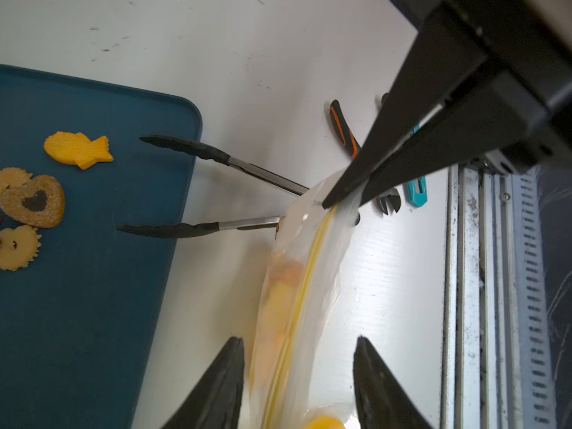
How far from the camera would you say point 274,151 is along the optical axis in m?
0.304

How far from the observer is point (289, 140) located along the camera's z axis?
309mm

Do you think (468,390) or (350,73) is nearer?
(468,390)

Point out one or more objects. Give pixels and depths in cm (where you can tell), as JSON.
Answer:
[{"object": "clear resealable bag", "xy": [302, 297]}, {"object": "dark blue tray", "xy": [87, 297], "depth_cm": 24.8}]

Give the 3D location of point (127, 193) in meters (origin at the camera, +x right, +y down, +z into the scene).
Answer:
(-0.174, -0.022, 0.275)

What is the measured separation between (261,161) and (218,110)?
0.086 m

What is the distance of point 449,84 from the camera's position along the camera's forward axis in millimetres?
84

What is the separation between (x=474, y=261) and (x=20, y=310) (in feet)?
1.608

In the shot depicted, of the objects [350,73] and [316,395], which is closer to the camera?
[316,395]

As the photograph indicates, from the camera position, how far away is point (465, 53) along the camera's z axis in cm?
7.9

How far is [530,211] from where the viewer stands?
1.004ft

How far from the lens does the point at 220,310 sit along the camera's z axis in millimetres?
256

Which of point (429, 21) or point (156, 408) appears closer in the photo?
point (429, 21)

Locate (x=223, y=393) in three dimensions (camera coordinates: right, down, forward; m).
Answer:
(-0.018, 0.050, 0.073)

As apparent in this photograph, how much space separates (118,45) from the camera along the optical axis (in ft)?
1.070

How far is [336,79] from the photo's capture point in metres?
0.338

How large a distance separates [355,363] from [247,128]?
0.917 ft

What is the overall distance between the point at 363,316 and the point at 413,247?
0.101 meters
